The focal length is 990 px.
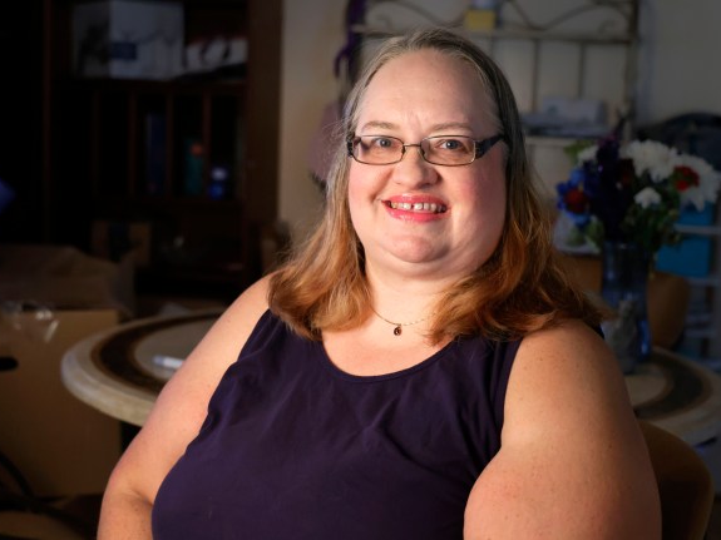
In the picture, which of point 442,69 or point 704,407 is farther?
point 704,407

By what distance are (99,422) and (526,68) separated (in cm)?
226

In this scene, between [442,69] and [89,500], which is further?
[89,500]

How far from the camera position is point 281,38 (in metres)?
3.94

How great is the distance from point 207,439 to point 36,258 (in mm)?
1796

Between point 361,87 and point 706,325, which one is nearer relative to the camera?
point 361,87

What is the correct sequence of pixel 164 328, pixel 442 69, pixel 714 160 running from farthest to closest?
pixel 714 160 → pixel 164 328 → pixel 442 69

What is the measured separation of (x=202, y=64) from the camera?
143 inches

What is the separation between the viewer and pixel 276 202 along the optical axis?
13.1ft

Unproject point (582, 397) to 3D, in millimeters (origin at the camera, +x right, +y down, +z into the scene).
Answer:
(231, 133, 1033)

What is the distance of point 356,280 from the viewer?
1.35 m

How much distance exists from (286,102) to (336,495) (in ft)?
10.0

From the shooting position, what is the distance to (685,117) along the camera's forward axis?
144 inches

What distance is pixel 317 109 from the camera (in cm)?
400

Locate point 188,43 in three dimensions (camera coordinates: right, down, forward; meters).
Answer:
(-0.65, -0.86, 3.79)

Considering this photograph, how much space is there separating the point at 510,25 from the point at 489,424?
297 cm

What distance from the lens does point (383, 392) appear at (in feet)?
3.87

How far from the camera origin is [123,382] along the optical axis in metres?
1.82

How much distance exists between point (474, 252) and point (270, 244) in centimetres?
220

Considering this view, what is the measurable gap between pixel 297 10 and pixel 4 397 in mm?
2199

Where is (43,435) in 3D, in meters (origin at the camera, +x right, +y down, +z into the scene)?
(-0.75, 0.39, 2.36)

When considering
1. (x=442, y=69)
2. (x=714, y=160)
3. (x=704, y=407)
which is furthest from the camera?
(x=714, y=160)

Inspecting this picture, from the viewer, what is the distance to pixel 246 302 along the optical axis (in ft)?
4.64
